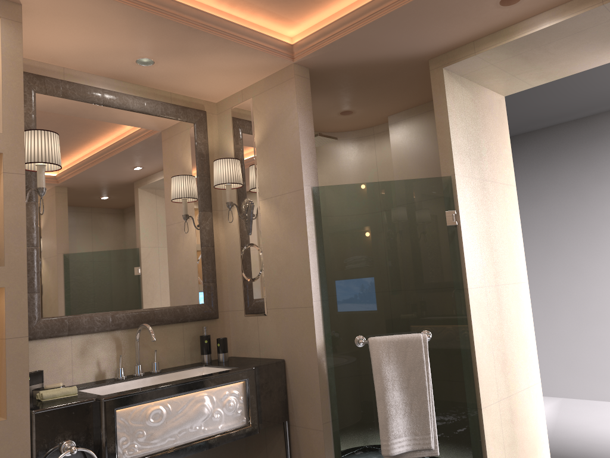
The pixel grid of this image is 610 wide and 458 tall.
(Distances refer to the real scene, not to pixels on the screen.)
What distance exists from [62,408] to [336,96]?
2455mm

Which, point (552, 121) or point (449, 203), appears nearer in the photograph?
point (552, 121)

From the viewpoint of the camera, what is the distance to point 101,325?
2.71 m

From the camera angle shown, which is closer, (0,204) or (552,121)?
(0,204)

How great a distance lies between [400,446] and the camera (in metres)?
2.67

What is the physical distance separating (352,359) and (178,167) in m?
3.54

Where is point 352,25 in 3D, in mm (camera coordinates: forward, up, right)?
(2648, 1020, 240)

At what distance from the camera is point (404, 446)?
8.82 feet

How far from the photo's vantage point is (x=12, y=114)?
83.1 inches

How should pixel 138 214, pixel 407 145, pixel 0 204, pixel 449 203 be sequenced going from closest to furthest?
pixel 0 204, pixel 138 214, pixel 407 145, pixel 449 203

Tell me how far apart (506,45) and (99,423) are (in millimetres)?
2662

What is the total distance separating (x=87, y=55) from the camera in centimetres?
268

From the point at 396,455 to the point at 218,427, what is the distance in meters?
0.92

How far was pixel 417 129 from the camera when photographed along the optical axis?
12.7 feet

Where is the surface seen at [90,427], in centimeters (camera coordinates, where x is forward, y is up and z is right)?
(216, -81, -88)

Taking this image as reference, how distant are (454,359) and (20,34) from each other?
5.18 m

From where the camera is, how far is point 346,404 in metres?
5.75

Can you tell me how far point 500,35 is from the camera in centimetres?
277

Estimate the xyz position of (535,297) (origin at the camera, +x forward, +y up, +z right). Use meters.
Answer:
(5.31, -0.69, 2.32)

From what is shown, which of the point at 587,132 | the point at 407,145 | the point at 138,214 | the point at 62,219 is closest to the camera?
the point at 62,219

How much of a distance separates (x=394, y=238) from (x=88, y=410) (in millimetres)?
4738

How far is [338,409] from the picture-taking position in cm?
569

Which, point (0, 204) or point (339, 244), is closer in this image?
point (0, 204)
